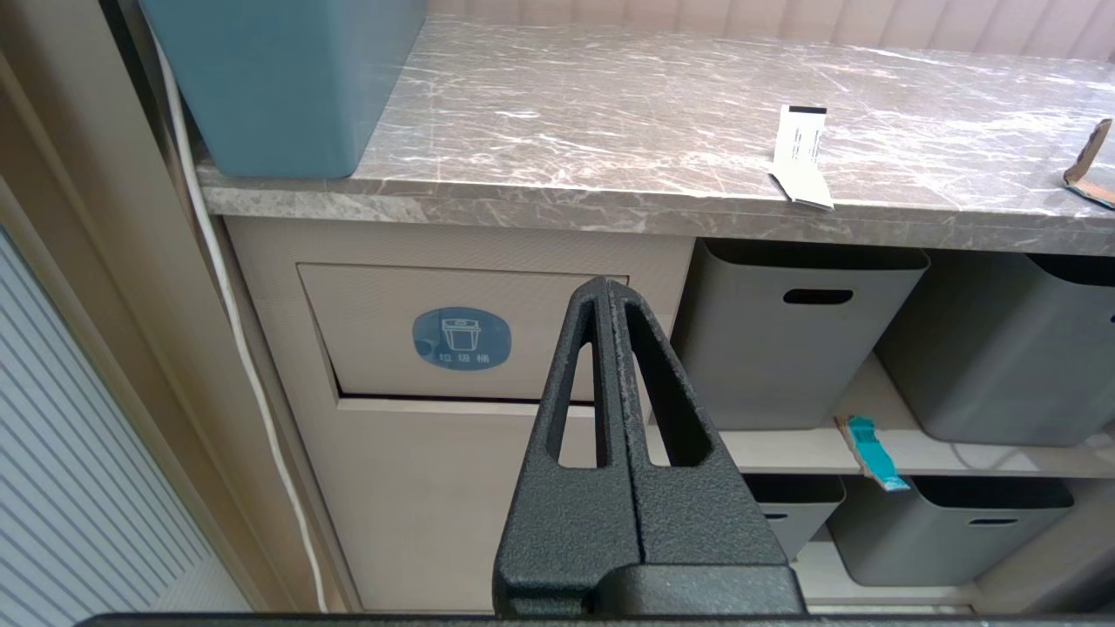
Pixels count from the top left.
After a vertical flip of this frame, where would the built-in trash bin @ (923, 536) appear: right or left? Right.
Would turning the camera right swing it toward or away from the built-in trash bin @ (923, 536)? Toward.
